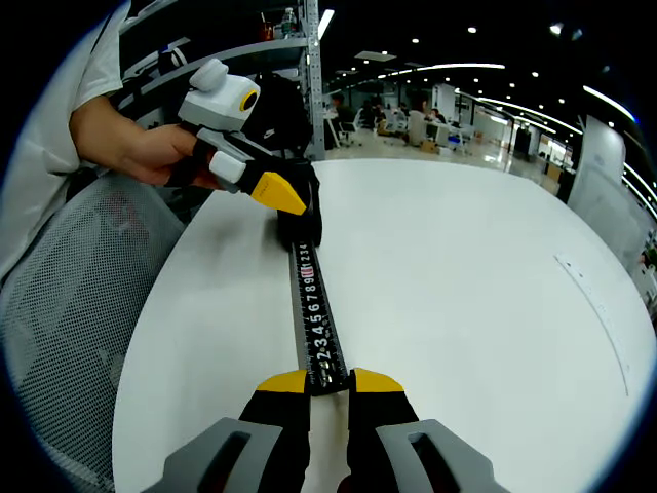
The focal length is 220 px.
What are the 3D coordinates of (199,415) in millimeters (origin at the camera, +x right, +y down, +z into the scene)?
(-91, 108, 100)

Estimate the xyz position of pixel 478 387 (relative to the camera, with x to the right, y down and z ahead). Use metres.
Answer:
(0.108, 0.094, 0.112)

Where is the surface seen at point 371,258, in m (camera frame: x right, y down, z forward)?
(0.041, -0.001, 0.224)

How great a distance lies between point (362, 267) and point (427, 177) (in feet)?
1.137

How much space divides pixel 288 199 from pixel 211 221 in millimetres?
192

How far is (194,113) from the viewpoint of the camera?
141 mm

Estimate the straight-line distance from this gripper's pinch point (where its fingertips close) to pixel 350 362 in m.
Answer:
0.020

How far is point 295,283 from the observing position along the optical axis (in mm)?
184

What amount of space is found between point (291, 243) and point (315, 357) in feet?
0.450

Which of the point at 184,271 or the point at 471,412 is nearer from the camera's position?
the point at 471,412

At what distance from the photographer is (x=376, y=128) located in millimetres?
4346

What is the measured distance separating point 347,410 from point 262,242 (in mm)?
207

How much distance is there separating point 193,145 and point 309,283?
0.568 ft

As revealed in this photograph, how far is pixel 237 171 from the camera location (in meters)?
0.170

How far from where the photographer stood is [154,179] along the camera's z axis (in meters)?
0.167

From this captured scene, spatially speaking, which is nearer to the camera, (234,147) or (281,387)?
(281,387)

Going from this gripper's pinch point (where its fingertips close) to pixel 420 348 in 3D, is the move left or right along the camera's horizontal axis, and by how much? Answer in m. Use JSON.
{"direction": "right", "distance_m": 0.062}

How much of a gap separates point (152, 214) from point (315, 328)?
313 millimetres

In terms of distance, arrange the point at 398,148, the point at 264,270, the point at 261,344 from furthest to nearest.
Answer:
the point at 398,148, the point at 264,270, the point at 261,344

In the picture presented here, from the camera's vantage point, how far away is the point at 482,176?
496mm

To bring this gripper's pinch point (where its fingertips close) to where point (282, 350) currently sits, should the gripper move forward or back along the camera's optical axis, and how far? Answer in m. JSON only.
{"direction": "forward", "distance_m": 0.021}

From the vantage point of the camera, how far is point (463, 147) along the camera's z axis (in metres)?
3.587

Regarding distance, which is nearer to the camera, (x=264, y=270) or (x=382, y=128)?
(x=264, y=270)

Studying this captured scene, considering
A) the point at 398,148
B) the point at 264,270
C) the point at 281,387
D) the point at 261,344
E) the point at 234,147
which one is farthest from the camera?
the point at 398,148

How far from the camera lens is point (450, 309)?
0.169 metres

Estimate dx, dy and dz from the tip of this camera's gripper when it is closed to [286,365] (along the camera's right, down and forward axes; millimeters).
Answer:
(-36, 13, 13)

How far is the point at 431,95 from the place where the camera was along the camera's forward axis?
397.2cm
